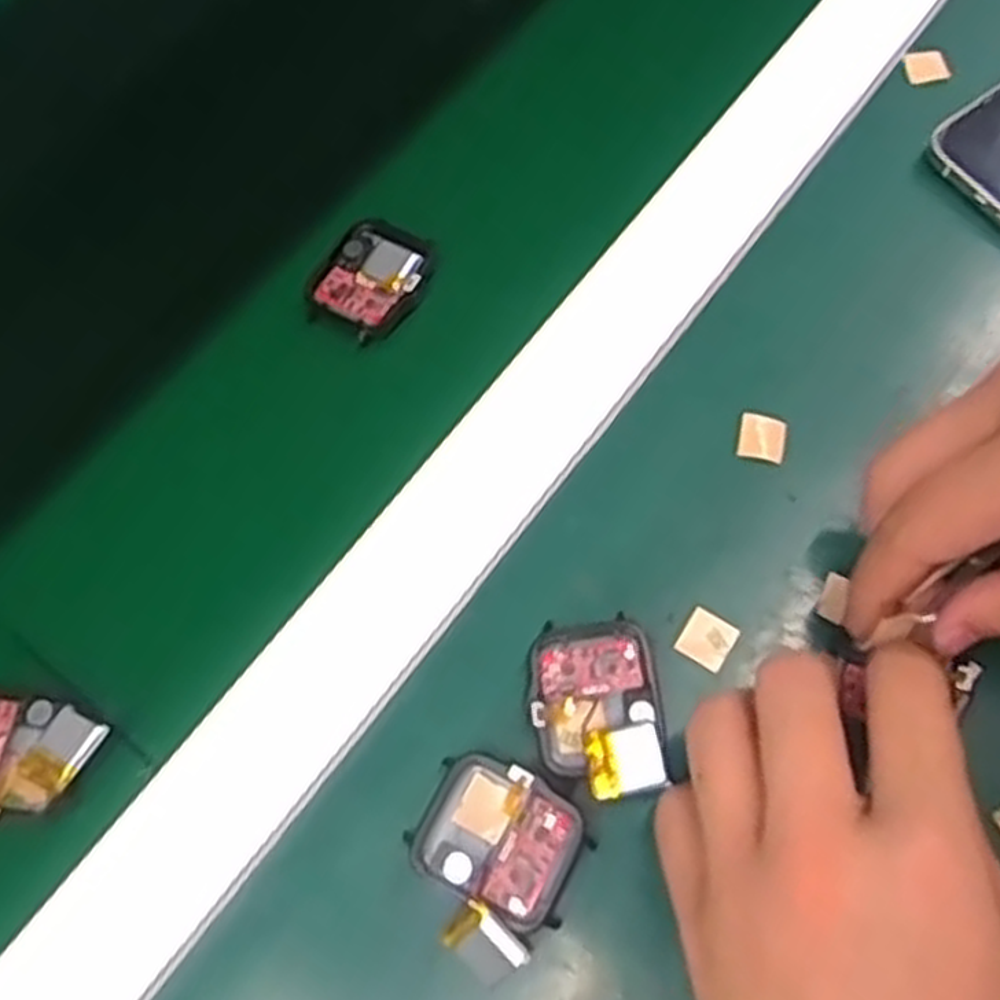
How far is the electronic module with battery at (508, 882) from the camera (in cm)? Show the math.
Edge pixels: (562, 796), (443, 944)
True size: about 5.3 cm
Size in pixels = sqrt((562 - 443)^2 + (944 - 796)^2) = 190 px
Focal length: about 1040 px
Depth = focal length * true size / size in pixels = 1040 * 5.3 / 190 = 29.0 cm
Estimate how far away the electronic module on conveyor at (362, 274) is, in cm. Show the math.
Edge pixels: (413, 234), (361, 342)
True size: about 4.4 cm
Size in pixels = sqrt((413 - 361)^2 + (342 - 234)^2) = 120 px
Depth = focal length * true size / size in pixels = 1040 * 4.4 / 120 = 38.1 cm
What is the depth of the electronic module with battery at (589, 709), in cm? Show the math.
Edge pixels: (598, 622), (598, 801)
True size: about 5.2 cm
Size in pixels = 801 - 622 = 179 px
Depth = focal length * true size / size in pixels = 1040 * 5.2 / 179 = 30.2 cm
